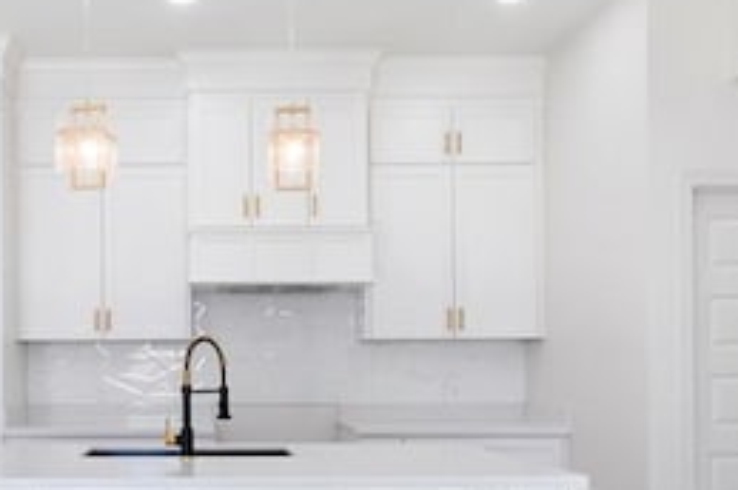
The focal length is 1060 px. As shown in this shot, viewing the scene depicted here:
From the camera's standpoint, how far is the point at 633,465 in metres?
4.80

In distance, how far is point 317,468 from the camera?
10.00ft

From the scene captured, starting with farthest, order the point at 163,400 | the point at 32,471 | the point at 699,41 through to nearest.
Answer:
the point at 163,400 > the point at 699,41 > the point at 32,471

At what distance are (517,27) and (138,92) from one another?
76.7 inches

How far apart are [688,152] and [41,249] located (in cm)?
316

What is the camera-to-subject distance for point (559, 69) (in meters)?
5.91

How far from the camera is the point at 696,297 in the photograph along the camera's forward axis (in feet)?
15.8

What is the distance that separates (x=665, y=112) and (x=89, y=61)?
2.86 m

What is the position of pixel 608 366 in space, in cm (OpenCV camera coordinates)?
(109, 58, 514)

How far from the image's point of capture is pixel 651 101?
15.8 ft

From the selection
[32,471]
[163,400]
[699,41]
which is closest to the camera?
[32,471]

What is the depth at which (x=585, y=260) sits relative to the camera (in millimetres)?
5434

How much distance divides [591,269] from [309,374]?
5.37 feet

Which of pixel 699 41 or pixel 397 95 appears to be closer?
pixel 699 41

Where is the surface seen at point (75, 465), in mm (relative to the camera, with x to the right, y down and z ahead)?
(-844, 634, 2938)

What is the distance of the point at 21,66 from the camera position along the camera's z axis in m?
5.62

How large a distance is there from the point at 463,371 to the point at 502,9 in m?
2.02

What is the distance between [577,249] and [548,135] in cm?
78

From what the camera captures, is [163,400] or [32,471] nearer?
[32,471]

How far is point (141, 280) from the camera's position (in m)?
5.59

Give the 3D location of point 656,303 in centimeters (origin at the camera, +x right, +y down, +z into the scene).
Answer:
(118, 26, 474)

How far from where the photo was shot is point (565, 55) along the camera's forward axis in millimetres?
5824
